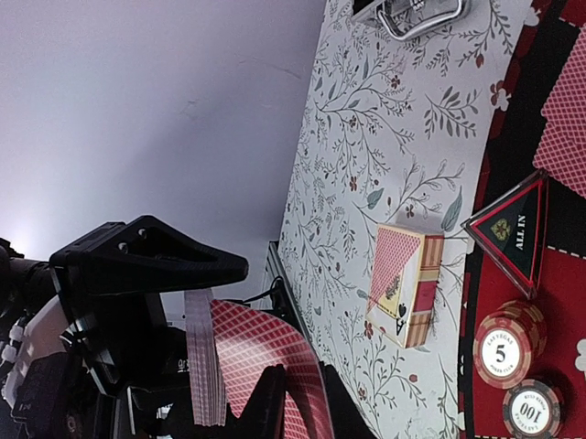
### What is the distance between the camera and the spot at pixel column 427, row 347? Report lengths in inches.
Approx. 8.6 in

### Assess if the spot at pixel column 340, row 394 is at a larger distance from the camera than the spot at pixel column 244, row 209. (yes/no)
No

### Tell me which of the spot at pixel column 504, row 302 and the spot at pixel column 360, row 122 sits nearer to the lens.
The spot at pixel column 504, row 302

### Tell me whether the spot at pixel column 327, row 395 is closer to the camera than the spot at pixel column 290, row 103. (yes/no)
Yes

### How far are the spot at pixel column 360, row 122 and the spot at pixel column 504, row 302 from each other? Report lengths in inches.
Approx. 10.0 in

